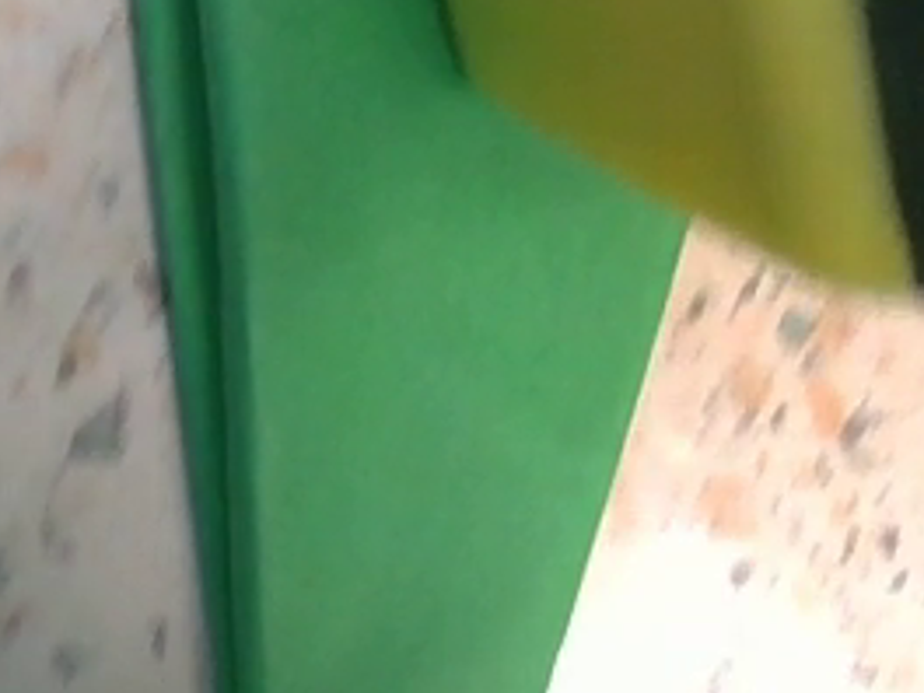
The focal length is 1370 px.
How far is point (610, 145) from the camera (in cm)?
7.8
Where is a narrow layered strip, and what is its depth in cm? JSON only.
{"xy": [400, 372], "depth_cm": 9.2}
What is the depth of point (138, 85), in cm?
8.7
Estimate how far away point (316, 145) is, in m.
0.089
